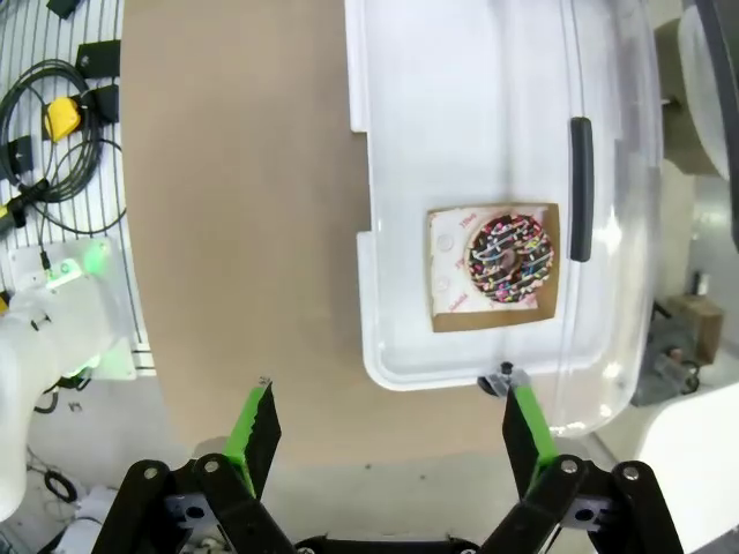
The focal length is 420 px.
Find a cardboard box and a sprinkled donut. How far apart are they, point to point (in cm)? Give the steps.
Cardboard box: pixel (460, 308), depth ≈ 45.1 cm
Sprinkled donut: pixel (509, 259), depth ≈ 41.1 cm
Gap in the image plane ≈ 6.8 cm
Depth gap = 45.1 - 41.1 = 4.0 cm
Total distance = √(gap in the image plane² + depth gap²) = √(6.8² + 4.0²) = 7.9 cm
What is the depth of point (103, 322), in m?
0.547
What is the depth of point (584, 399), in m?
0.307
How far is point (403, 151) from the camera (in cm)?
40.6
